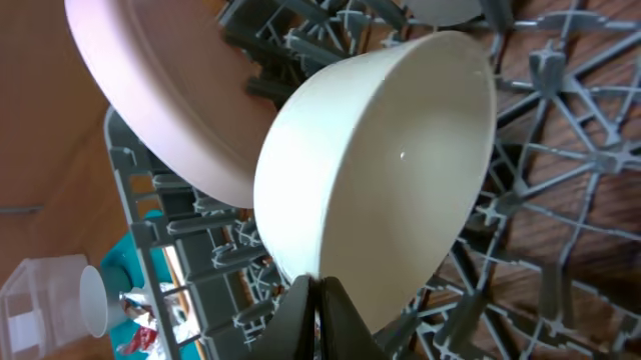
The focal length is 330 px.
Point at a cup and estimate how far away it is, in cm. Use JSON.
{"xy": [105, 281], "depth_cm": 52.3}
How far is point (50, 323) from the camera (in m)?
0.584
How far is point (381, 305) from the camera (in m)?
0.145
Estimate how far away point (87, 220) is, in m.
0.678
